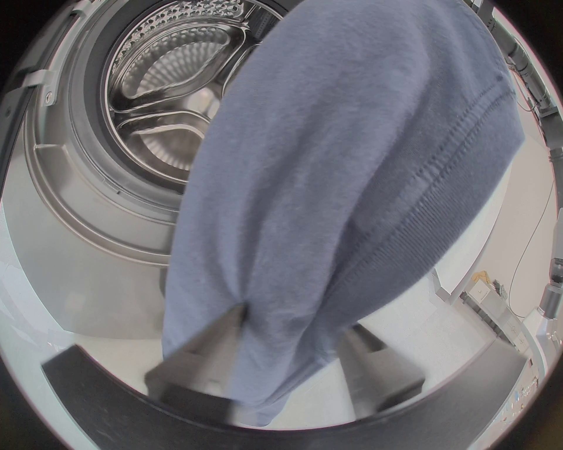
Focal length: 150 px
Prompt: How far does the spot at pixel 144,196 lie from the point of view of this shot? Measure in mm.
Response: 113mm

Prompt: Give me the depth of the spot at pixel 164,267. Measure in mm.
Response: 151mm

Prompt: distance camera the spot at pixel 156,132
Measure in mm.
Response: 268mm

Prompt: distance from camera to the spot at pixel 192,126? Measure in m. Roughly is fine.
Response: 0.31m

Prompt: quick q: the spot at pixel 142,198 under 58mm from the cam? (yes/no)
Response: No

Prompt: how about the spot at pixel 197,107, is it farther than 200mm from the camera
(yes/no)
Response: Yes

